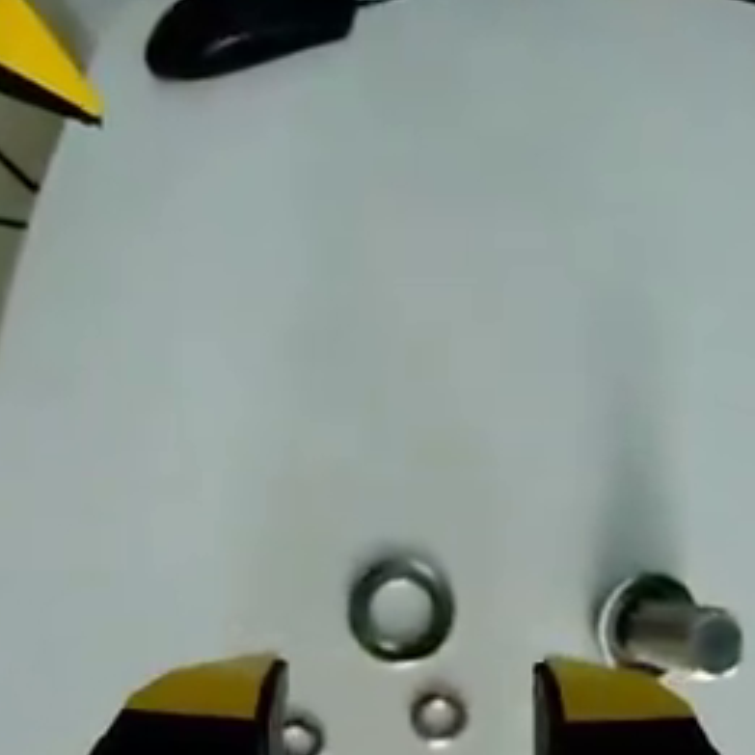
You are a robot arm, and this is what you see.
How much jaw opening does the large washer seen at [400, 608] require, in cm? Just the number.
3.5
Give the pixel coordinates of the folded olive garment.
no folded olive garment in view
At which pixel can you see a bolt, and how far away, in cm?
[672, 626], 13.8 centimeters
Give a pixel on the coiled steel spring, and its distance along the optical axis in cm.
no coiled steel spring in view
